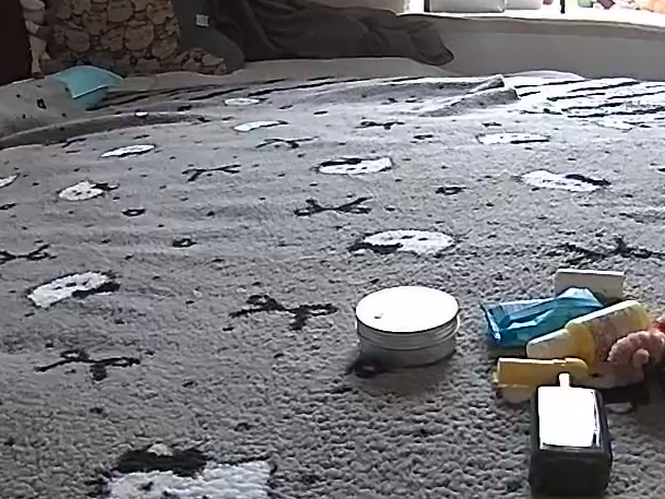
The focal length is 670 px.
1. A card covers exactly one half of the image, right or left. Which half must it be if the blue wrapper is hidden?
right
2. If each half of the frame held a separate inventory, which half's inventory, left or right, would contain the blue wrapper?
right
